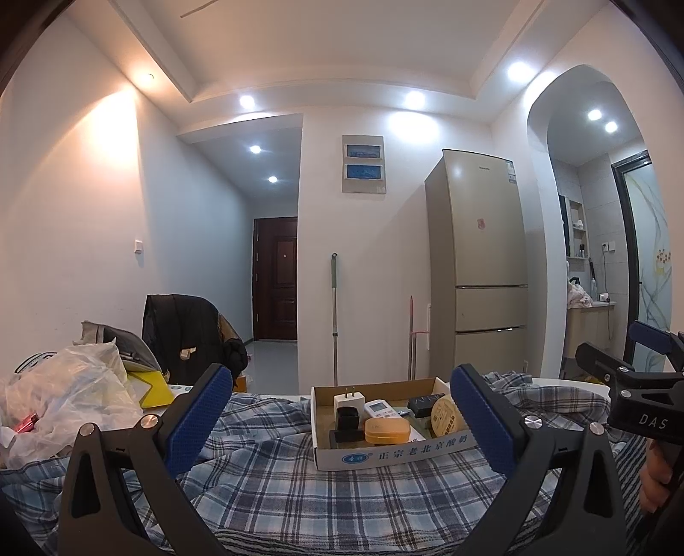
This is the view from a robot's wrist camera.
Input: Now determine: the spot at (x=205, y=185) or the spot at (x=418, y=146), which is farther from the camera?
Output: spot at (x=205, y=185)
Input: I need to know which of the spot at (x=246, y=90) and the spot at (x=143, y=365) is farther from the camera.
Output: spot at (x=246, y=90)
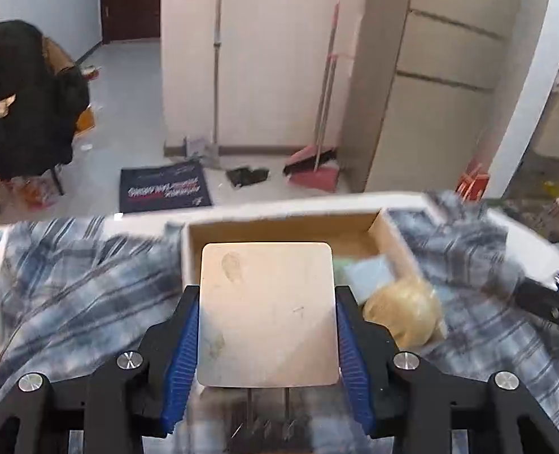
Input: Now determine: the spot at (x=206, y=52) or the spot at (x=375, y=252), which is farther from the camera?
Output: spot at (x=206, y=52)
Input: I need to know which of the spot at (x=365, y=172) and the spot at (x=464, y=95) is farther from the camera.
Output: spot at (x=365, y=172)
